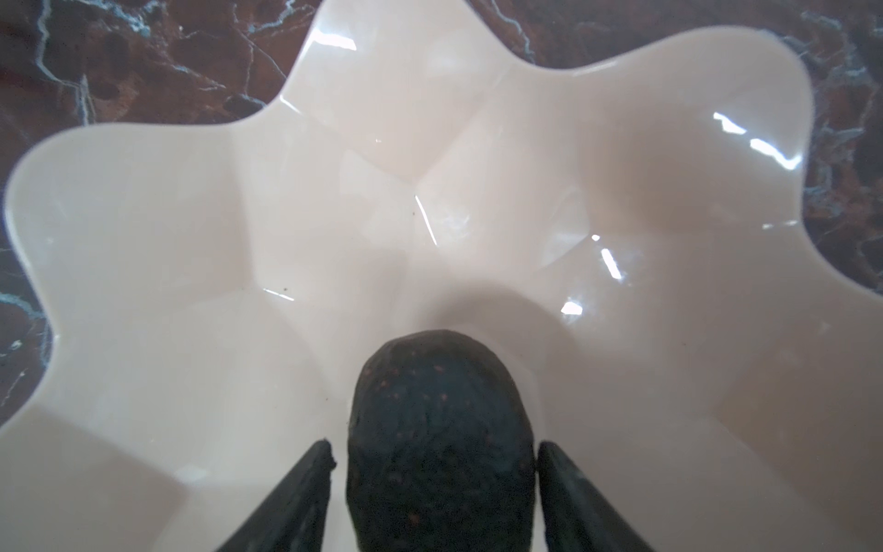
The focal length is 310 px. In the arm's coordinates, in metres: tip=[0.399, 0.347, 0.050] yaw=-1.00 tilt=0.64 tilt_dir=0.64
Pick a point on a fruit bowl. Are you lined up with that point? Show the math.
Fruit bowl: at (568, 215)
Going straight down, the gripper lands at: (426, 455)
Offset right in the picture ~ 0.050 m
Offset up in the picture ~ 0.072 m
Picture right, in the arm's axes = (cos(yaw), sin(yaw)) = (cos(-1.00), sin(-1.00)) = (0.540, -0.841)
Picture up, in the arm's axes = (-sin(yaw), cos(yaw)) = (0.841, 0.540)
Move = offset right * picture right + offset up * picture up = 0.050 * (0.540, -0.841) + 0.072 * (0.841, 0.540) = (0.088, -0.003) m
New position = tip + move = (0.399, 0.347) + (0.088, -0.003) = (0.487, 0.344) m
Length of the move = sqrt(0.088**2 + (-0.003)**2) = 0.088 m
Lined up (within 0.02 m)? 0.088 >= 0.02, so no
